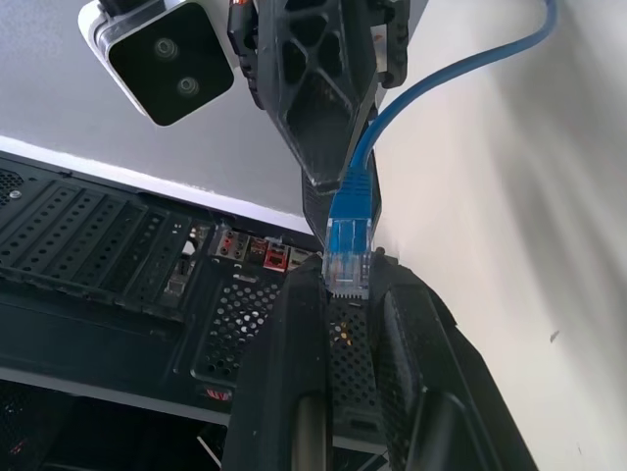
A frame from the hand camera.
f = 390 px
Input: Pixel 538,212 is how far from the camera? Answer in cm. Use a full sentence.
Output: Seen from the camera, pixel 538,212 lies at a depth of 20.8cm.
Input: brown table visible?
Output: nope
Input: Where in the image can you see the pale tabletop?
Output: 528,245
